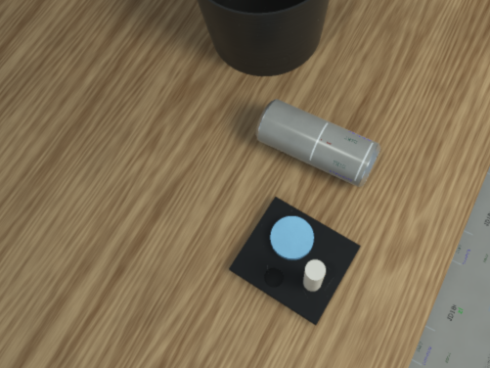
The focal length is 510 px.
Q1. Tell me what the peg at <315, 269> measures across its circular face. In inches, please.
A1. 0.7

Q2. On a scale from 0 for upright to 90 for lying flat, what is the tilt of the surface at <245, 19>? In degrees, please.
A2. 2

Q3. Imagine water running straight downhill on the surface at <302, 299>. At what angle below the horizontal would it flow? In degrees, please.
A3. 0

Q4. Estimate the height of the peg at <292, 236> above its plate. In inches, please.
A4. 0.3

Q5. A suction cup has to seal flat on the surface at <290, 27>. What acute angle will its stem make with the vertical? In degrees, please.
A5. 86

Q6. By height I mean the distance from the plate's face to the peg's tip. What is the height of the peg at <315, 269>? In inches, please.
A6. 2.7

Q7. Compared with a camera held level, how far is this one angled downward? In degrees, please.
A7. 70

